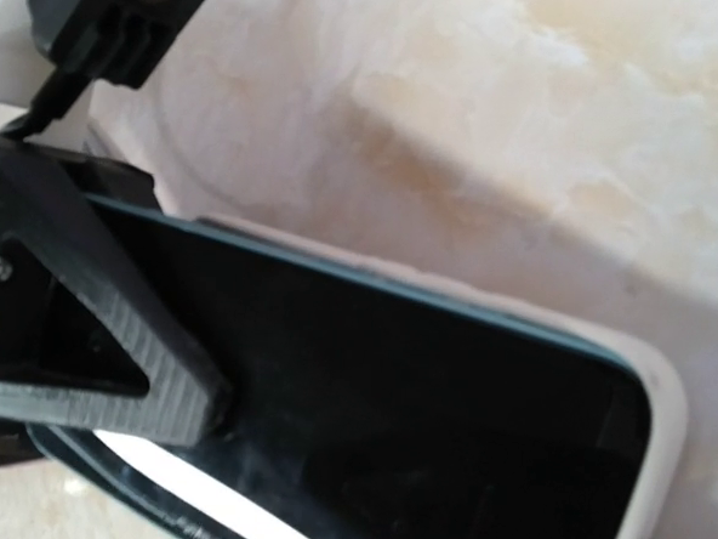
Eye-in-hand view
> Who's closer to the camera, point column 614, row 168 or point column 346, row 146?
Point column 614, row 168
> Need depth of point column 410, row 416 from the camera.
10.8 centimeters
> Quick one: depth of point column 657, row 310?
10.6 centimeters
> Of point column 297, row 0 and point column 582, row 13, which one is farther from the camera?
Point column 297, row 0
> need distance point column 478, row 236 to point column 582, row 13
5.4 centimeters
> What's the distance to point column 478, row 236 from the camera position?
13.6 centimeters
